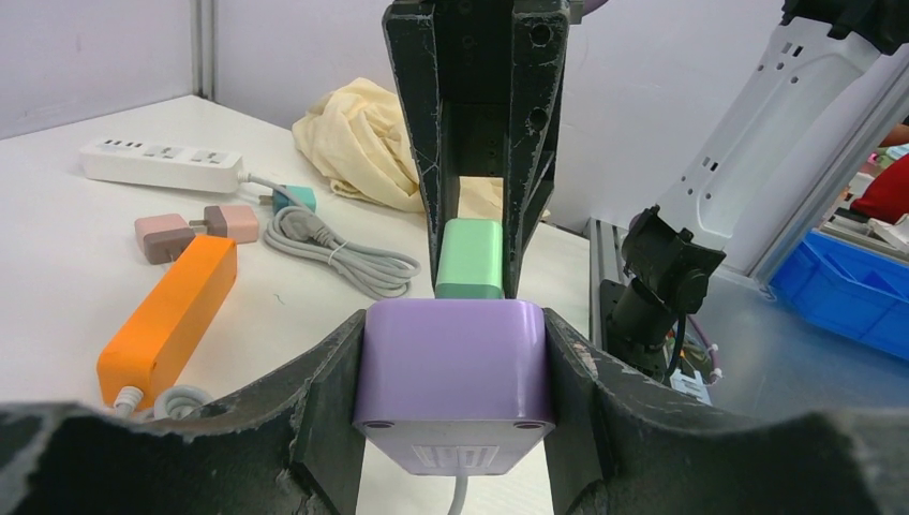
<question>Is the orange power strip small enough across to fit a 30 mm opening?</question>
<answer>no</answer>
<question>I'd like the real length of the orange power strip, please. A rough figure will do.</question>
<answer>153 mm</answer>
